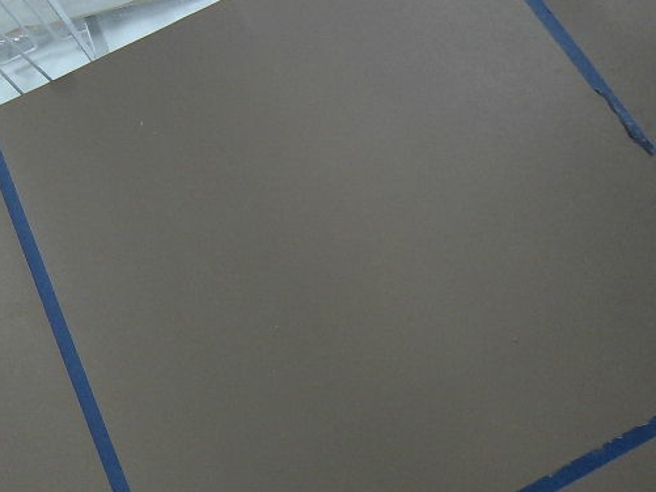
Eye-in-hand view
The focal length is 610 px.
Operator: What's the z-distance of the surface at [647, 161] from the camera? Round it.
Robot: 0.42 m
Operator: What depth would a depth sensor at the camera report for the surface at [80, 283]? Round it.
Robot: 0.41 m
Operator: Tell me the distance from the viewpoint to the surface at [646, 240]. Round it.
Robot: 0.40 m
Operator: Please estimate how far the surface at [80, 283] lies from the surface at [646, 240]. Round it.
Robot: 0.38 m
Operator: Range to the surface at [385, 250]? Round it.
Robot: 0.41 m
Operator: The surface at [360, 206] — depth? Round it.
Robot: 0.42 m
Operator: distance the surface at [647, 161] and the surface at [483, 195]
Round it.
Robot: 0.11 m
